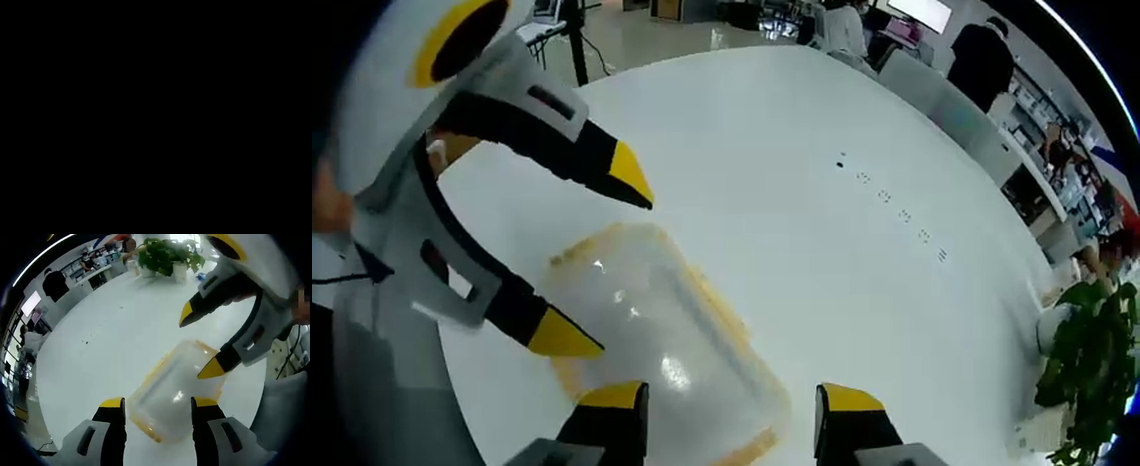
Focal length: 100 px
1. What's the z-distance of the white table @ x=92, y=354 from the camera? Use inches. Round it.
About 12 inches
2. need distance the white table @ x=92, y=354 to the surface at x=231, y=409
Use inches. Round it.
About 17 inches
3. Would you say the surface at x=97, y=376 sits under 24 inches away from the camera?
Yes
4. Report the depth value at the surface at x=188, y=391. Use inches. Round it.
About 8 inches
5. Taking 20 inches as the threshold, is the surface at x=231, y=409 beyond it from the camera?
No
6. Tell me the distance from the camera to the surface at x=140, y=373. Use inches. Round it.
About 10 inches
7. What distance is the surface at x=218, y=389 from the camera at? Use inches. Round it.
About 8 inches
